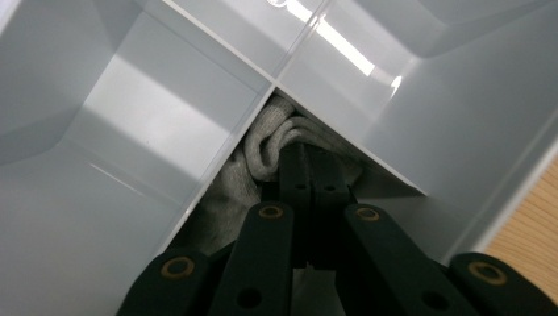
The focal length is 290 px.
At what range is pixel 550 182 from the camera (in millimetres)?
162

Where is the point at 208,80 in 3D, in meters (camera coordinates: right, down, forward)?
(-0.031, -0.034, 0.128)

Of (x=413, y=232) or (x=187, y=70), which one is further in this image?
(x=187, y=70)

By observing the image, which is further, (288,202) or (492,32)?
(492,32)

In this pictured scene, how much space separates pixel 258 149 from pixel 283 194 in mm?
29

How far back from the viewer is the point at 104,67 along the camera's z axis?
120mm

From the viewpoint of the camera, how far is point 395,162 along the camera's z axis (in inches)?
4.52

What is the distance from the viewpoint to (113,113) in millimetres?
125

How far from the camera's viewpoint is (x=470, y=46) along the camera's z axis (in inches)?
4.49

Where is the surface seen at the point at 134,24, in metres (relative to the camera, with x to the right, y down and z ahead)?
(-0.061, -0.056, 0.120)

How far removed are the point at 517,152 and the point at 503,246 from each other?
128 millimetres

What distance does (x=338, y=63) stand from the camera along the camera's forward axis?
134 mm

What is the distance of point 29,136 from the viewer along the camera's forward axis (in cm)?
10.2

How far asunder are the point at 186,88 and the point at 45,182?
0.07 meters

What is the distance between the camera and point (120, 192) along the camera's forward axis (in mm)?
131

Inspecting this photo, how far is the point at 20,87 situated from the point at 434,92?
145 millimetres

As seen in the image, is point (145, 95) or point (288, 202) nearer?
point (288, 202)

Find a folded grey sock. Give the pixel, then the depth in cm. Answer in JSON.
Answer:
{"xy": [263, 149], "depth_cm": 10.5}
